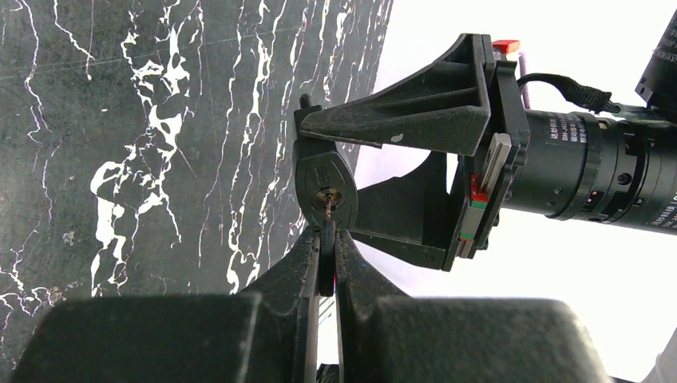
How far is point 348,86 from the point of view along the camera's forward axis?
0.53 meters

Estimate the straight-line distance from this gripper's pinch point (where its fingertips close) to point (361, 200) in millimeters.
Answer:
66

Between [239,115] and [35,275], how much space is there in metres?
0.18

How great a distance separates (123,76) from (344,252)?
16.3 cm

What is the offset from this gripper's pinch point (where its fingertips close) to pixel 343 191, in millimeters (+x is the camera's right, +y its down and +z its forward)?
(8, -19, 23)

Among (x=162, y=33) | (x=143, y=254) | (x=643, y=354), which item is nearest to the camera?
(x=162, y=33)

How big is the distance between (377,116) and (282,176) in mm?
248

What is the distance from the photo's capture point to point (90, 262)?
19.5cm

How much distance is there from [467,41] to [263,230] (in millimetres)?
277

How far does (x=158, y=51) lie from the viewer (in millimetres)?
204

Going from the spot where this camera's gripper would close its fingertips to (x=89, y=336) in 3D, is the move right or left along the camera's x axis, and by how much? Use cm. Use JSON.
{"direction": "left", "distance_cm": 2.0}

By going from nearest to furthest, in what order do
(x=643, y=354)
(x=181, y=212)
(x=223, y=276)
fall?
(x=181, y=212) → (x=223, y=276) → (x=643, y=354)

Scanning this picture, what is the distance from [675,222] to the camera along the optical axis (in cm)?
16.9

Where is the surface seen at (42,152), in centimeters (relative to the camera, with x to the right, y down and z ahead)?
(-13.5, -2.0, 15.9)

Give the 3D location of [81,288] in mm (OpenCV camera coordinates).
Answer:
(-142, 53, 193)

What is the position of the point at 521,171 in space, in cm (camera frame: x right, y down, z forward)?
(9.5, -1.2, 17.2)

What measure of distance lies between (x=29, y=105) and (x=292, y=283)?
0.15 m

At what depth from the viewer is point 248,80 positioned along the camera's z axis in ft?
0.96

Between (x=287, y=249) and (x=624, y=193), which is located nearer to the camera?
(x=624, y=193)

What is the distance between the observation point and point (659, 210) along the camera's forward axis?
6.51 inches

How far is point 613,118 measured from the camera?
0.579 feet

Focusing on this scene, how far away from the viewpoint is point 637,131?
0.17 meters

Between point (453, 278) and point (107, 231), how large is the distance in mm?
618

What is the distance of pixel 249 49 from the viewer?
28.5 cm

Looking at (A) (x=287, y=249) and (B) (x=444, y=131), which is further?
(A) (x=287, y=249)

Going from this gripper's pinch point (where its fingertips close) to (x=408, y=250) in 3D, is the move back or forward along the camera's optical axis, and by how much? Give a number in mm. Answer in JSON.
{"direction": "forward", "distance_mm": 47}
